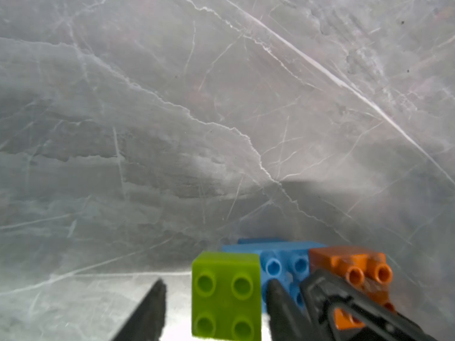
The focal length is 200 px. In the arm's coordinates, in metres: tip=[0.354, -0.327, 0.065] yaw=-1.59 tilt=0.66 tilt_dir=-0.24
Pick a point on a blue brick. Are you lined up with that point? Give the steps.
Blue brick: pixel (284, 257)
Spot straight below the gripper: (220, 288)
Gap right in the picture ≈ 0.035 m
Gap up in the picture ≈ 0.012 m
Picture right, in the arm's axes = (cos(yaw), sin(yaw)) = (cos(-1.59), sin(-1.59)) = (-0.019, -1.000)
Picture up, in the arm's axes = (-sin(yaw), cos(yaw)) = (1.000, -0.019)
Move = gap right × picture right + gap up × picture up = 0.035 × (-0.019, -1.000) + 0.012 × (1.000, -0.019) = (0.011, -0.035) m
Target = tip + move = (0.354, -0.327) + (0.011, -0.035) = (0.365, -0.362) m
Length of the move = √(0.011² + (-0.035)²) = 0.037 m
Lined up (within 0.02 m)? 0.037 ≥ 0.02, so no
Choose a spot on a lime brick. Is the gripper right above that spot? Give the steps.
Lime brick: pixel (226, 282)
Spot straight below the gripper: (220, 288)
Gap right in the picture ≈ 0.000 m
Gap up in the picture ≈ 0.008 m
Picture right, in the arm's axes = (cos(yaw), sin(yaw)) = (cos(-1.59), sin(-1.59)) = (-0.019, -1.000)
Picture up, in the arm's axes = (-sin(yaw), cos(yaw)) = (1.000, -0.019)
Move = gap right × picture right + gap up × picture up = 0.000 × (-0.019, -1.000) + 0.008 × (1.000, -0.019) = (0.008, 0.000) m
Target = tip + move = (0.354, -0.327) + (0.008, 0.000) = (0.362, -0.327) m
Length of the move = √(0.008² + 0.000²) = 0.008 m
Lined up (within 0.02 m)? 0.008 < 0.02, so yes
